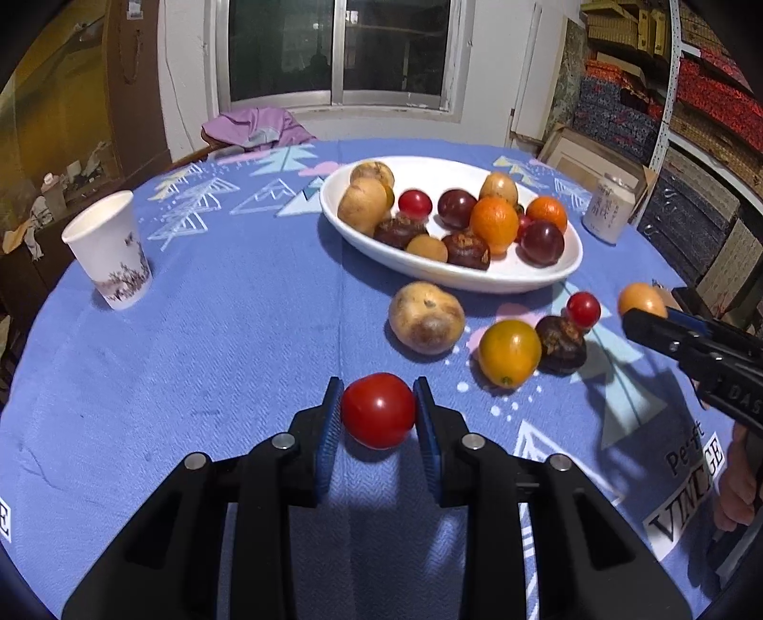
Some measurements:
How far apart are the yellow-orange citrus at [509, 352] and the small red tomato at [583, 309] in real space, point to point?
97 millimetres
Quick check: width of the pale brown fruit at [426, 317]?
43 millimetres
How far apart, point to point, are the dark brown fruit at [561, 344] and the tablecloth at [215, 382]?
210 millimetres
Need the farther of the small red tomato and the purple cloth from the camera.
the purple cloth
